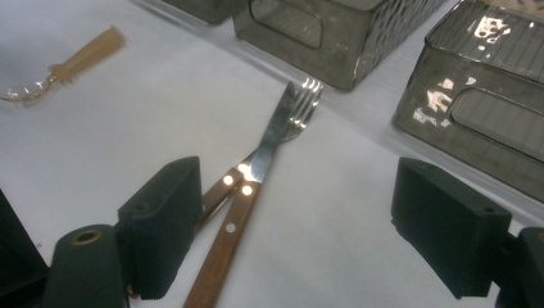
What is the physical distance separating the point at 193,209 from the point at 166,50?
263 mm

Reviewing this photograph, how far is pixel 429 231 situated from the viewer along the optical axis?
0.271 ft

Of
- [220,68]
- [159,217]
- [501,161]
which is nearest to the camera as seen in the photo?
[159,217]

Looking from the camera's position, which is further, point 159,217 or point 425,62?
point 425,62

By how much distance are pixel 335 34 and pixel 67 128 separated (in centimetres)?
23.6

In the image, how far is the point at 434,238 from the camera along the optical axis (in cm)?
8.1

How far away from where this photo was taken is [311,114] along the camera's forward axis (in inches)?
9.36

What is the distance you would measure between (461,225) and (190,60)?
11.01 inches

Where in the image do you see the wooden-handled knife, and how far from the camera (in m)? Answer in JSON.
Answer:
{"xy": [248, 193], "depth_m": 0.186}

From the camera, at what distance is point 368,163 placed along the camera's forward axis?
8.33 inches

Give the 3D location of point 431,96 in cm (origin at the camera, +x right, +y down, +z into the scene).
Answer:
(11.0, -3.9, 19.1)

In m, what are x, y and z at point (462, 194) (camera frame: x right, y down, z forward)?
(0.051, 0.011, 0.074)

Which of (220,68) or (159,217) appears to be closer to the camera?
(159,217)

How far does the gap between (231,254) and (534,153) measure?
19.7 cm

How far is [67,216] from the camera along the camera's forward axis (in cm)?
18.9

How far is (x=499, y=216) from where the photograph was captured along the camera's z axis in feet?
0.212

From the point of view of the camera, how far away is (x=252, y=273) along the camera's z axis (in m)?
0.166

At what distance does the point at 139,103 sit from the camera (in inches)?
9.99
